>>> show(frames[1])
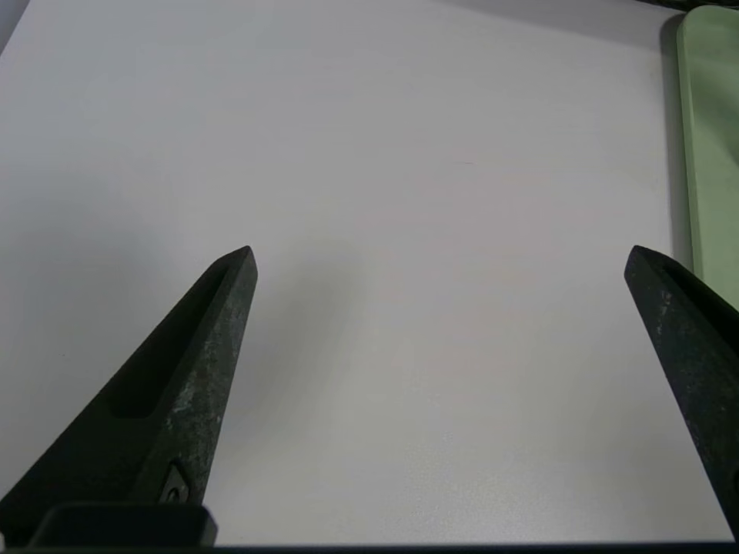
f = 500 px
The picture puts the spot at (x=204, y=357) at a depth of 8.7 centimetres.
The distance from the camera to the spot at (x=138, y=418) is 7.2 centimetres.
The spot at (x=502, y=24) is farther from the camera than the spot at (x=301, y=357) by 9.0 centimetres.
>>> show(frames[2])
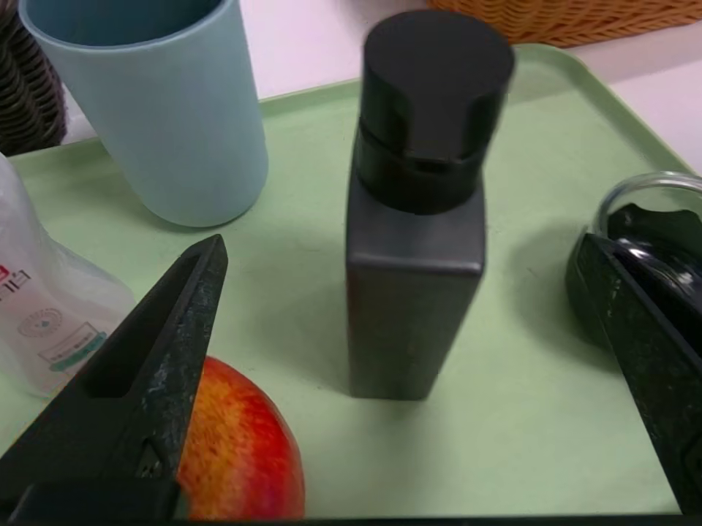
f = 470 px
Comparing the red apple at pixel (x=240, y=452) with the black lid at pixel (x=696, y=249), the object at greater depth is the black lid.
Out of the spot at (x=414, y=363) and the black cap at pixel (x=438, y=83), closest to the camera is the black cap at pixel (x=438, y=83).
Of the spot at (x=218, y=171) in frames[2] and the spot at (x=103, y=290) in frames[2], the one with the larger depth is the spot at (x=218, y=171) in frames[2].
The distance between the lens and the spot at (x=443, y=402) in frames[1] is 25.7 centimetres.
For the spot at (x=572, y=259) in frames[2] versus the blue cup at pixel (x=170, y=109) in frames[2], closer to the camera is the blue cup at pixel (x=170, y=109) in frames[2].
